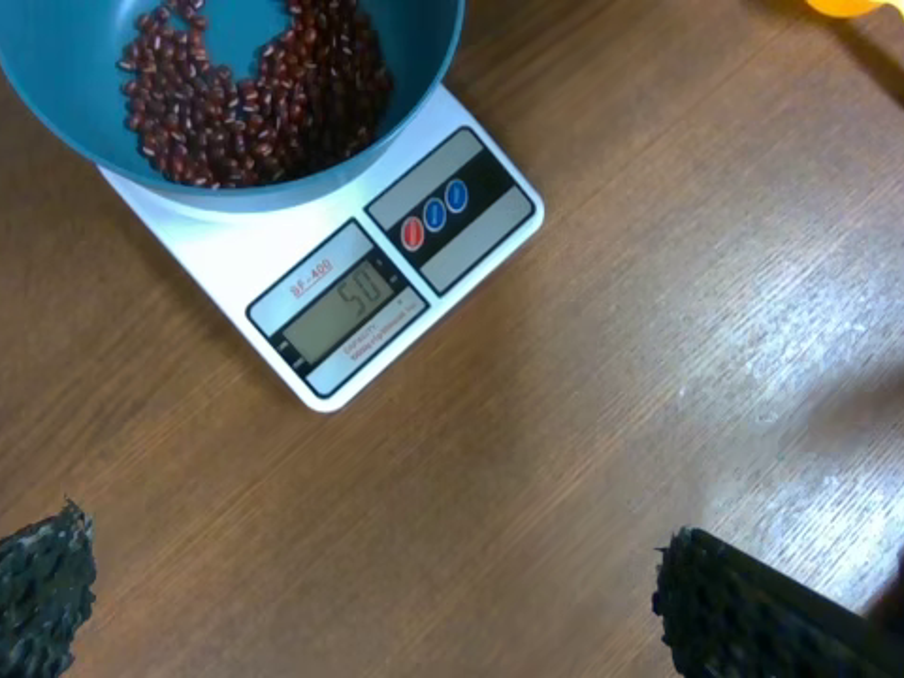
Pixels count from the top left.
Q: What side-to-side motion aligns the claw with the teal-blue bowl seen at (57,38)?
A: 5.2 inches to the left.
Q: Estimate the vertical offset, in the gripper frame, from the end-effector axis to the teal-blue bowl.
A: 2.9 inches up.
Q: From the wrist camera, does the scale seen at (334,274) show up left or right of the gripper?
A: Left.
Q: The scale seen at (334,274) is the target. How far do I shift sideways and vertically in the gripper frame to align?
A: 1.0 inches to the left, then 1.0 inches down.
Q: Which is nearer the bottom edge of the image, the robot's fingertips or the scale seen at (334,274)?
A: The robot's fingertips.
